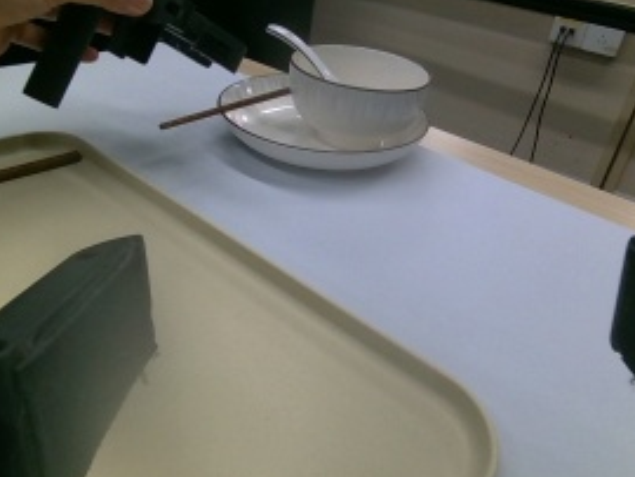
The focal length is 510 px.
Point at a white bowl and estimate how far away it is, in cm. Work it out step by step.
Pixel: (363, 109)
Edge pixels: (292, 97), (424, 97)
Span in pixels = 424 - 292 = 132 px
Actual span ≈ 10.1 cm
Depth = focal length * actual span / span in pixels = 510 * 10.1 / 132 = 39.0 cm
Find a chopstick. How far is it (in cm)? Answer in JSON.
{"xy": [264, 97], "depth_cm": 45.8}
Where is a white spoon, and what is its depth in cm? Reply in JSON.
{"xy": [276, 29], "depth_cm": 42.3}
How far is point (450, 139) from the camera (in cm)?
51.3
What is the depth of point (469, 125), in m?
1.583
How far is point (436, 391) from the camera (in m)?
0.225
